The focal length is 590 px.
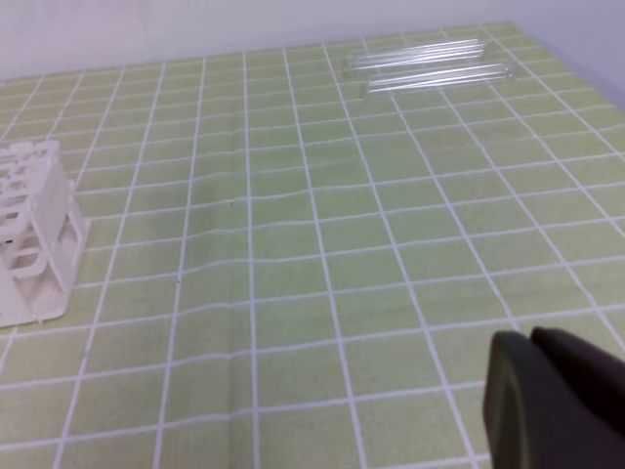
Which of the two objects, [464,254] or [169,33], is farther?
[169,33]

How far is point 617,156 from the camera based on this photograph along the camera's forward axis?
1.512 ft

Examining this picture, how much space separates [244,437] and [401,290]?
0.131 m

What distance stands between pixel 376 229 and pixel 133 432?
20.6cm

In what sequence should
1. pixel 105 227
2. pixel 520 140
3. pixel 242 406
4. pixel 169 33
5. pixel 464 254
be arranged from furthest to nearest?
1. pixel 169 33
2. pixel 520 140
3. pixel 105 227
4. pixel 464 254
5. pixel 242 406

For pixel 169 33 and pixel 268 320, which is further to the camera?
pixel 169 33

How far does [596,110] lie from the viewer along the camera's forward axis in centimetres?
52.4

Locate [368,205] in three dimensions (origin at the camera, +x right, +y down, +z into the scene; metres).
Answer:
(0.048, -0.033, 0.433)

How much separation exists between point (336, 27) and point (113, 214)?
0.414 metres

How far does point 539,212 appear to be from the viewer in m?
0.409

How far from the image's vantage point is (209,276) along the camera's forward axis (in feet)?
1.250

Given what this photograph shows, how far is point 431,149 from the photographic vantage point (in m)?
0.492

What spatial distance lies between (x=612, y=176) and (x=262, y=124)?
0.973ft

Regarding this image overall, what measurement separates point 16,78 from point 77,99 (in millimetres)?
123

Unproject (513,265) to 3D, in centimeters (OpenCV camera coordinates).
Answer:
(12.9, 0.9, 36.7)

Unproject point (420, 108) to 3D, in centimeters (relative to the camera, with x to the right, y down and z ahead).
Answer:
(11.0, -13.3, 55.7)

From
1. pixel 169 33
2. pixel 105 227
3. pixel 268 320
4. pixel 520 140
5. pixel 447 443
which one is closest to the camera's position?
pixel 447 443

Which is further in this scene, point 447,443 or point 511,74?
point 511,74

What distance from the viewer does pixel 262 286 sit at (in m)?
0.368

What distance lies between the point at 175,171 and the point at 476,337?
28.8cm

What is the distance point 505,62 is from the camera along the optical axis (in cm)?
63.1

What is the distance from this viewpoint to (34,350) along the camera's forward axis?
340mm

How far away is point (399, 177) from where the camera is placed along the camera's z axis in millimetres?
461
